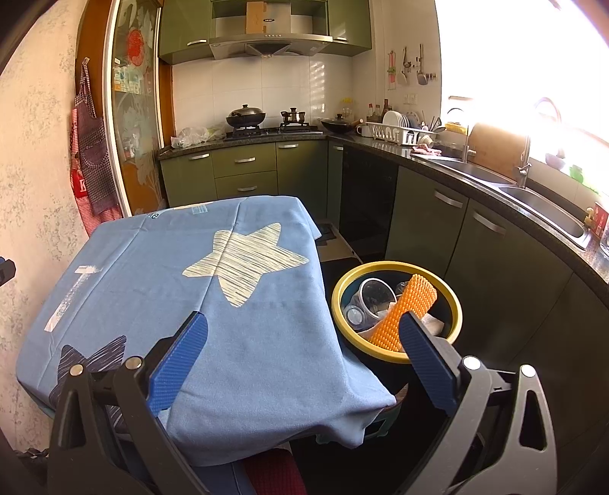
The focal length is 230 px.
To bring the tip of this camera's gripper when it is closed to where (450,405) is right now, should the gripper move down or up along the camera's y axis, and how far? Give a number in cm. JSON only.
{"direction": "down", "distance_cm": 1.7}

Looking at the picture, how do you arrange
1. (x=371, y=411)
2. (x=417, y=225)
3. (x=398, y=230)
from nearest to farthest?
(x=371, y=411), (x=417, y=225), (x=398, y=230)

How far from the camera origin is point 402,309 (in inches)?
12.70

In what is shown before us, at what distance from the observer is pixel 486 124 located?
0.797 metres

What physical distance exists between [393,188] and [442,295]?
70.6cm

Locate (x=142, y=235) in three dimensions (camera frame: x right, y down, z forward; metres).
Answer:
(-0.392, -0.035, 0.476)

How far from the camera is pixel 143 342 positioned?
0.239 meters

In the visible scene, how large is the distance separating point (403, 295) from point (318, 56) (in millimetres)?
2296

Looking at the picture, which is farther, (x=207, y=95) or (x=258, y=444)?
(x=207, y=95)

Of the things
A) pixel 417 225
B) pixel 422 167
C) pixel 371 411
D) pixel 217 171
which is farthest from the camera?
pixel 217 171

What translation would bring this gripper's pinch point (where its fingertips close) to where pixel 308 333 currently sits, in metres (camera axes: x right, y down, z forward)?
(0.005, 0.063, 0.137)

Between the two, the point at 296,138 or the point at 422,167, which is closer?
the point at 422,167

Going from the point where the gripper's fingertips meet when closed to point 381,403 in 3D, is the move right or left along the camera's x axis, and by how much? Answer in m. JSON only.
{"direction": "right", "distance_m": 0.086}

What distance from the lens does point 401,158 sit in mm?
868

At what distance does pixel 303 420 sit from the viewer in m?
0.177

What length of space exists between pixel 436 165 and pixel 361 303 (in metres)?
0.694

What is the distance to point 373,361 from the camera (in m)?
0.311

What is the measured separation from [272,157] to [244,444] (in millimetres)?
1680

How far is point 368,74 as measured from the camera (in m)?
1.564

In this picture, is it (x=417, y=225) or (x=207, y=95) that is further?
(x=207, y=95)

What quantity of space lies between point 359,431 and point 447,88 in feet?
5.501

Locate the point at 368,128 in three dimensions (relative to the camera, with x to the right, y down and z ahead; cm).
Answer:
(46.1, -85.6, 146.0)

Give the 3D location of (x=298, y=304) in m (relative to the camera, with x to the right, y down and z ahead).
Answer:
(-0.006, 0.072, 0.306)

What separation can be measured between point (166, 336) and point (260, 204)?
14.96 inches

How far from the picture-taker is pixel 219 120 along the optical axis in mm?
1773

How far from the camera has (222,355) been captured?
0.237 meters

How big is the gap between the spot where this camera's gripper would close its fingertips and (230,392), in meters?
0.149
